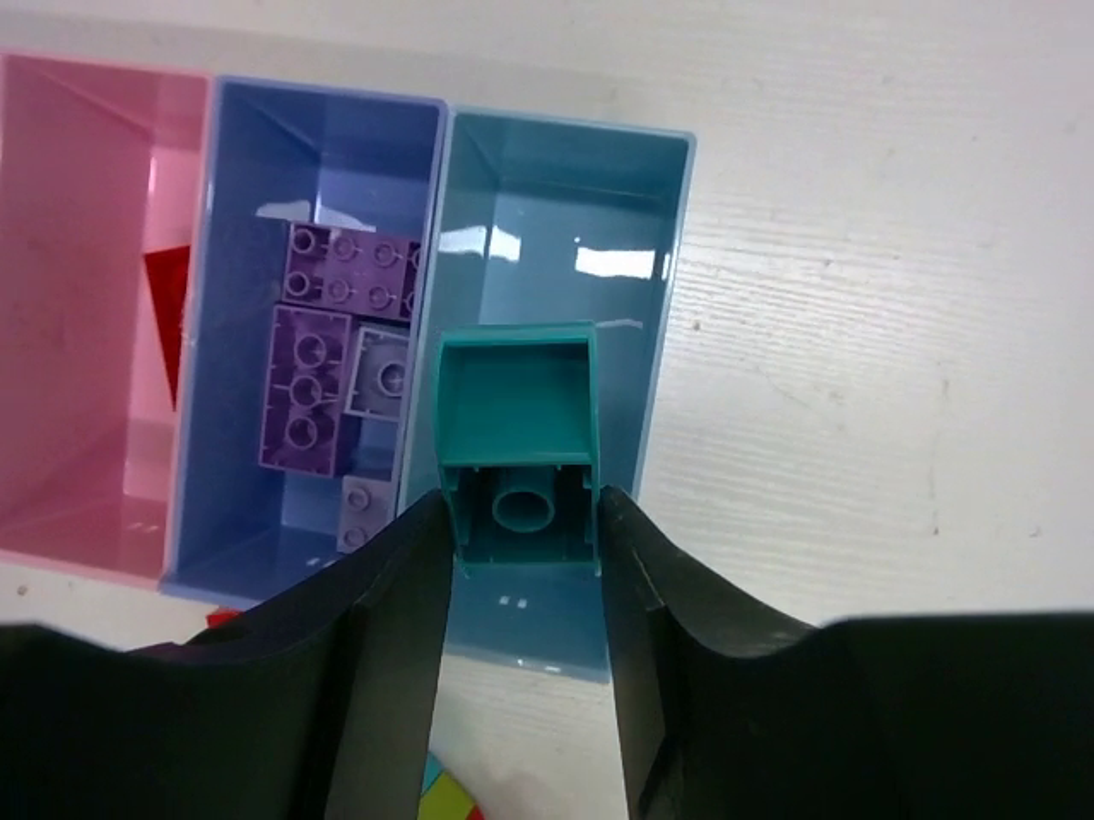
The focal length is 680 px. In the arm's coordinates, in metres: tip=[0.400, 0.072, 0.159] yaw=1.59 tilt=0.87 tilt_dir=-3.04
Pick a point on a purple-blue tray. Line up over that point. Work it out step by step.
Purple-blue tray: pixel (240, 257)
Going straight down, the gripper lands at: (526, 502)
Gap right in the picture ~ -0.109 m
Gap up in the picture ~ 0.074 m
Picture right, in the arm's axes = (cos(yaw), sin(yaw)) = (cos(1.59), sin(1.59)) = (-0.019, 1.000)
Picture up, in the arm's axes = (-sin(yaw), cos(yaw)) = (-1.000, -0.019)
Move = gap right * picture right + gap up * picture up = -0.109 * (-0.019, 1.000) + 0.074 * (-1.000, -0.019) = (-0.072, -0.110) m
Goal = tip + move = (0.400, 0.072) + (-0.072, -0.110) = (0.328, -0.038) m
Length of the move = sqrt((-0.072)**2 + (-0.110)**2) = 0.131 m
Lined up before the move (within 0.02 m)? 0.131 >= 0.02, so no
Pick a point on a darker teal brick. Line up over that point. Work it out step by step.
Darker teal brick: pixel (517, 436)
Going straight down, the gripper lands at: (526, 502)
Gap right in the picture ~ -0.001 m
Gap up in the picture ~ 0.015 m
Picture right, in the arm's axes = (cos(yaw), sin(yaw)) = (cos(1.59), sin(1.59)) = (-0.019, 1.000)
Picture up, in the arm's axes = (-sin(yaw), cos(yaw)) = (-1.000, -0.019)
Move = gap right * picture right + gap up * picture up = -0.001 * (-0.019, 1.000) + 0.015 * (-1.000, -0.019) = (-0.015, -0.001) m
Goal = tip + move = (0.400, 0.072) + (-0.015, -0.001) = (0.385, 0.071) m
Length of the move = sqrt((-0.015)**2 + (-0.001)**2) = 0.015 m
Lined up before the move (within 0.02 m)? 0.015 < 0.02, so yes
